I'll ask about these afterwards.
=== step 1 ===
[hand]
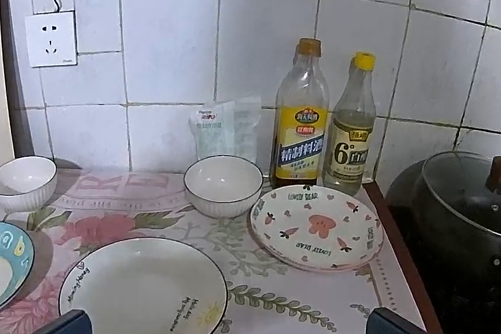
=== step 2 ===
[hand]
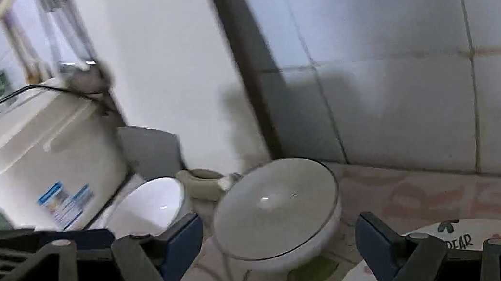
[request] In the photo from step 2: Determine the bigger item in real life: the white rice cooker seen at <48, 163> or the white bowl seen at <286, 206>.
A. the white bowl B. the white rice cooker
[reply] B. the white rice cooker
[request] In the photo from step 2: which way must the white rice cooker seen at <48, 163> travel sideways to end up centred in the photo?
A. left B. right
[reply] B. right
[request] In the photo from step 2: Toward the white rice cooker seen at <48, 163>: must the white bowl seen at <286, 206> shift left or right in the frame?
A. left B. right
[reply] A. left
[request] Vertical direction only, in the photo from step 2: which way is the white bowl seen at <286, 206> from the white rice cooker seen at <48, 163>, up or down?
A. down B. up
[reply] A. down
